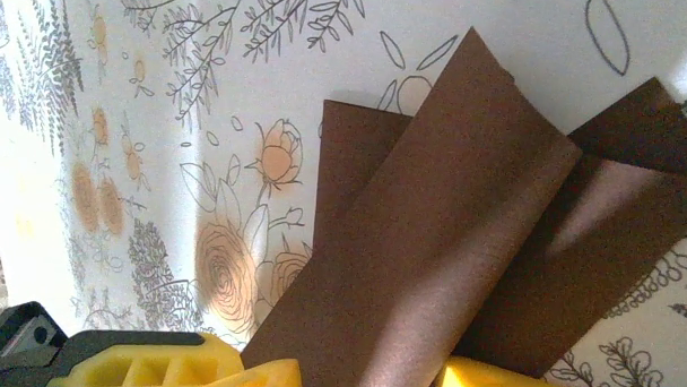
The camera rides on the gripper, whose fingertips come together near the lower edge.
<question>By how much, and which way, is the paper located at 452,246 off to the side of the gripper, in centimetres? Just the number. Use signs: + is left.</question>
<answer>-1.4</answer>
